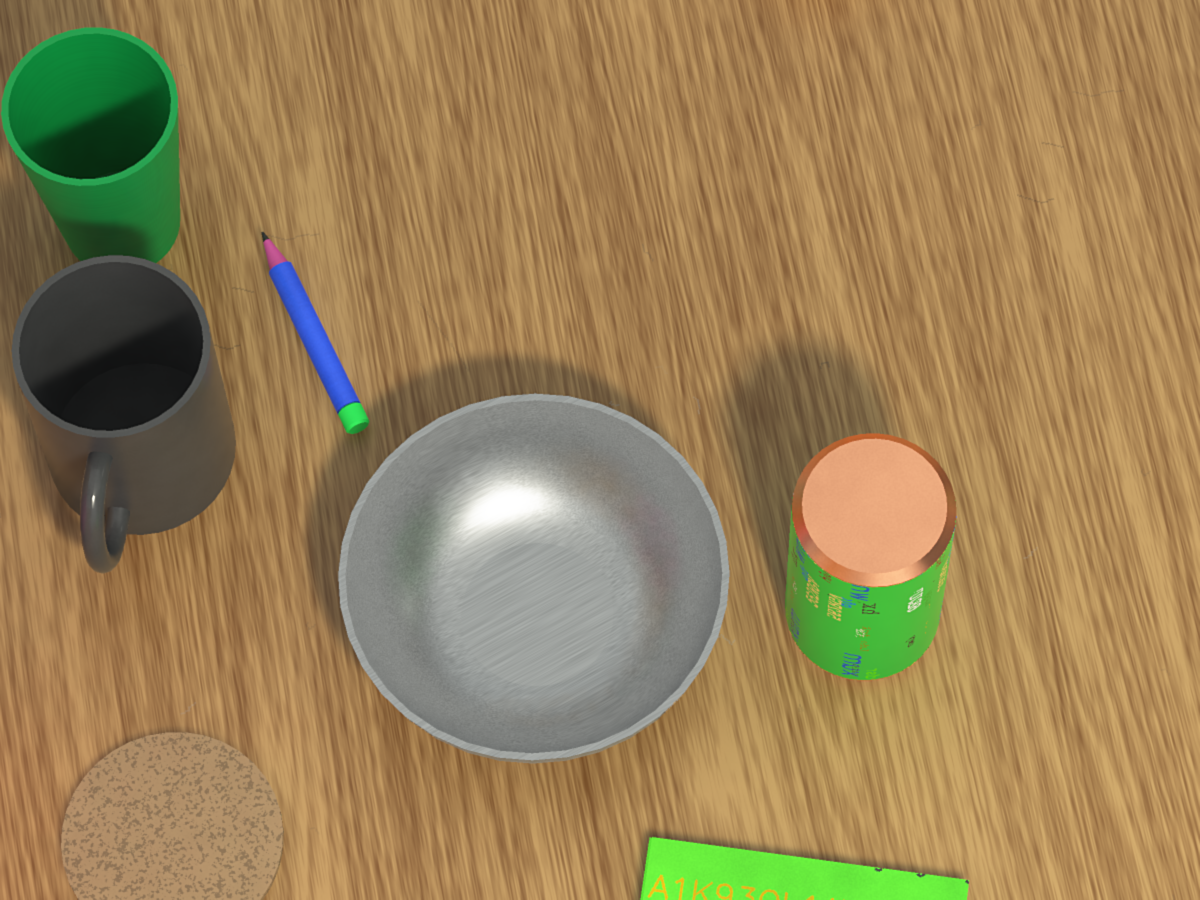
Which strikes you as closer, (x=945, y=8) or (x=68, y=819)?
(x=68, y=819)

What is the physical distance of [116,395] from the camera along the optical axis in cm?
187.0

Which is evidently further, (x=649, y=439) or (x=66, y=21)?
(x=66, y=21)

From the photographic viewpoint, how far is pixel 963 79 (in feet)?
6.320

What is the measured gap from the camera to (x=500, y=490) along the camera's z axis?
184.1 cm

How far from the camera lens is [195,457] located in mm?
1803

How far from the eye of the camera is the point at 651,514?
1.828m

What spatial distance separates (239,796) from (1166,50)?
1.756ft

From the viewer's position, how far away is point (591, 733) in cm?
179.0

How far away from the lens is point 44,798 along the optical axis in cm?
180.5

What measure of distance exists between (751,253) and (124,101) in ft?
0.926

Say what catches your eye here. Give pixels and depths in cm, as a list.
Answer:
- bowl (534,578): 183.5 cm
- can (868,555): 171.0 cm

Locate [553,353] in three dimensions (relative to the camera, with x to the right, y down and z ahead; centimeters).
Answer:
(-2.0, -4.2, 187.9)

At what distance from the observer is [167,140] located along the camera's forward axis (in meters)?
1.795

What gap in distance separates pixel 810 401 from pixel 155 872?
0.349m

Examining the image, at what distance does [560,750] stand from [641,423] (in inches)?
5.63

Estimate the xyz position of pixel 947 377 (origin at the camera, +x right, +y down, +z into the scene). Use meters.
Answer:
(0.151, -0.032, 1.871)
